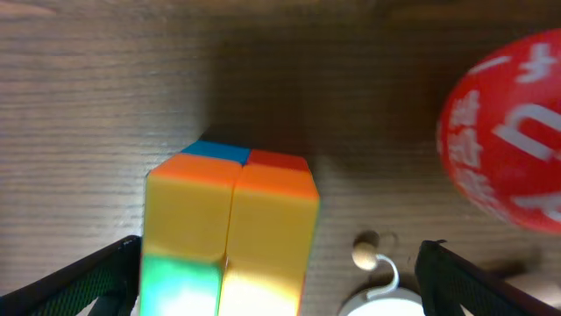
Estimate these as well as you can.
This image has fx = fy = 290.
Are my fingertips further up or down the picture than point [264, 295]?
up

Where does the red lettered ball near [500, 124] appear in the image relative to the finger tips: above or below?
above

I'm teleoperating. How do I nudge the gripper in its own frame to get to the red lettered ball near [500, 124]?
right: 6.1 centimeters, then up: 4.7 centimeters, then forward: 0.2 centimeters

